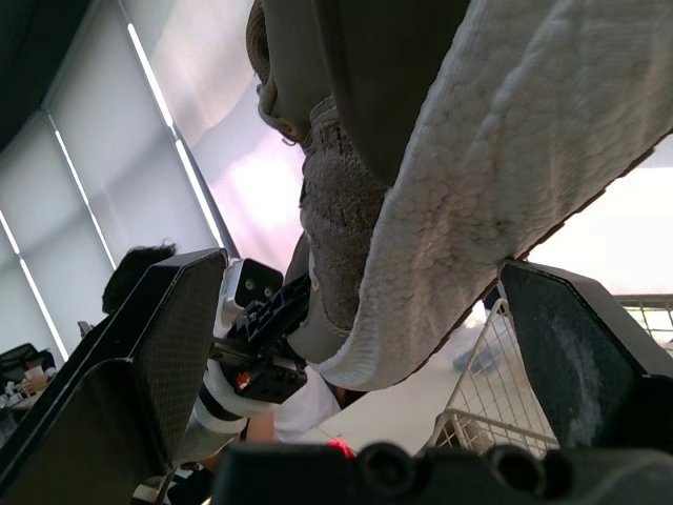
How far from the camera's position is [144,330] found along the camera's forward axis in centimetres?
6.3

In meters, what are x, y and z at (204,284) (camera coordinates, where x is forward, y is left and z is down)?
(0.089, 0.028, 0.008)

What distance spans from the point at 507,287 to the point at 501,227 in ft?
0.045

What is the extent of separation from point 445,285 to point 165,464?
0.073 metres

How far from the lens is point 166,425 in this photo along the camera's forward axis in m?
0.069

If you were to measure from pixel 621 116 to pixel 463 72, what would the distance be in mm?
32

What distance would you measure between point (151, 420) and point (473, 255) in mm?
75

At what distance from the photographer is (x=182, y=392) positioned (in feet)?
0.250

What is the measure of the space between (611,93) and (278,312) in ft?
0.687

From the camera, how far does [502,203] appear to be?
8.6cm

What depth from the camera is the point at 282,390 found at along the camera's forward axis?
0.940 feet

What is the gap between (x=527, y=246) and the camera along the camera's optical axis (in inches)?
3.80

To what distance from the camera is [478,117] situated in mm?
71

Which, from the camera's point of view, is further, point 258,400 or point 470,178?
point 258,400

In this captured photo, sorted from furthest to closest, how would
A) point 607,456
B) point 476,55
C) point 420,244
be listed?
point 420,244 → point 476,55 → point 607,456

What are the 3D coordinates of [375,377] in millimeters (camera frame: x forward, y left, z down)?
(127, -13, 40)

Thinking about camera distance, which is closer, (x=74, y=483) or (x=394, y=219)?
(x=74, y=483)

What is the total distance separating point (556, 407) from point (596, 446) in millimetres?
12

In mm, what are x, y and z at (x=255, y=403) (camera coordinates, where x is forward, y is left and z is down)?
(282, 54, 107)

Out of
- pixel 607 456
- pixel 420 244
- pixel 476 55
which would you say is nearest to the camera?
pixel 607 456

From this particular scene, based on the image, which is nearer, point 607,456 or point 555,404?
point 607,456

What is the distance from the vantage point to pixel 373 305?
0.104 m

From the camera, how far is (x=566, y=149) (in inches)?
3.06
